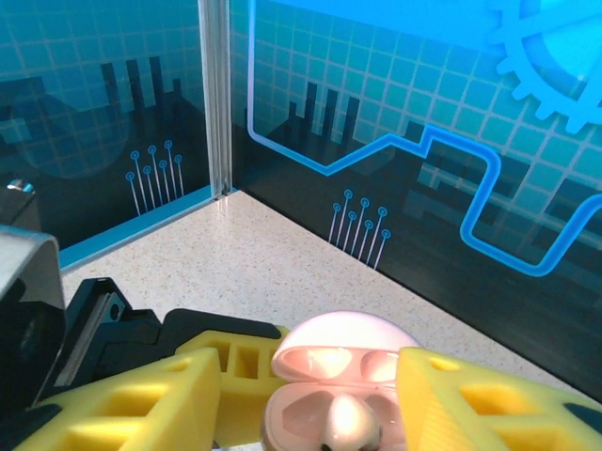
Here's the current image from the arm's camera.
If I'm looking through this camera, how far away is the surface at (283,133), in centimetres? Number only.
72.7
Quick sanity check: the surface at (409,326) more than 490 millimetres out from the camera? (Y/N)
Y
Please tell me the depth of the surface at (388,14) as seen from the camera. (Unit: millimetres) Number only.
507
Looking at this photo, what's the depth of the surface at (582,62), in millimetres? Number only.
397
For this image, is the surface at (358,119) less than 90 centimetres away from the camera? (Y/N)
Y
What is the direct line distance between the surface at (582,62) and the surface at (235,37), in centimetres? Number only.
56.3
